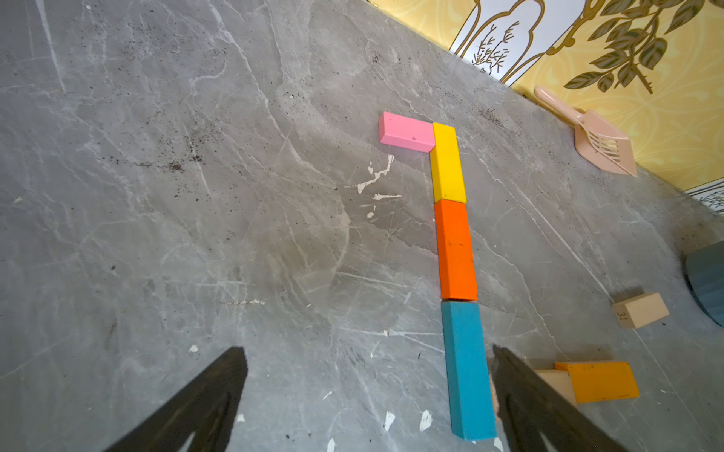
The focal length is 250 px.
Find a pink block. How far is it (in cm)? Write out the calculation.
Position in the image: (407, 132)
Edge pixels: (378, 126), (435, 138)
Size in the image = √((435 − 378)² + (138 − 126)²) = 58 px
Actual size ≈ 6.4 cm
Depth = focal length × actual size / size in the image = 250 × 6.4 / 58 = 27.6 cm
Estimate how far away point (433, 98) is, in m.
0.33
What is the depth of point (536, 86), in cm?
38.1
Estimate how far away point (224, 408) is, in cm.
8.5
